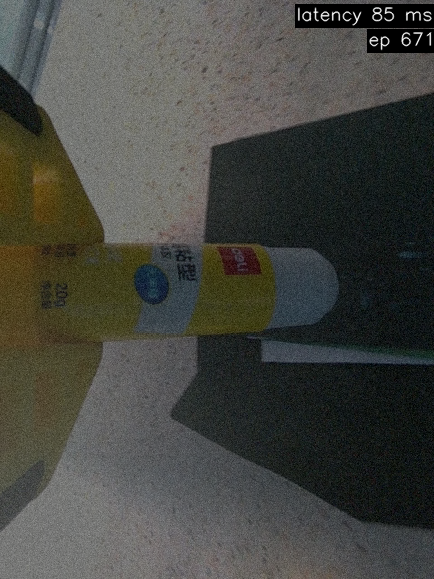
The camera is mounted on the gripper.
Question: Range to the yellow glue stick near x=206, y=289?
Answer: ~8.2 cm.

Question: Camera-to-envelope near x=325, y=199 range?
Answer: ~16.2 cm.

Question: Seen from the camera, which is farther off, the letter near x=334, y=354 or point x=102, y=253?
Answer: The letter near x=334, y=354.

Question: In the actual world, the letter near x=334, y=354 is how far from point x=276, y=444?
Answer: ~4.9 cm.

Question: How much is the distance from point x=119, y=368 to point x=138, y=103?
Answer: ~17.8 cm.

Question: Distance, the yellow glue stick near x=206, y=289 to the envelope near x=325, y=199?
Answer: ~10.5 cm.

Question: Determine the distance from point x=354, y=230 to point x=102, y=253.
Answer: ~11.5 cm.

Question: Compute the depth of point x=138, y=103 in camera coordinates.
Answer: ~24.2 cm.

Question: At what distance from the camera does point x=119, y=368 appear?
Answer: ~21.8 cm.

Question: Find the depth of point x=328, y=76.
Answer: ~17.1 cm.

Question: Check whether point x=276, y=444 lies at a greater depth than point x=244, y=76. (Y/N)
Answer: N.

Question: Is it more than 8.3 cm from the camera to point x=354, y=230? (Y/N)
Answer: Y.

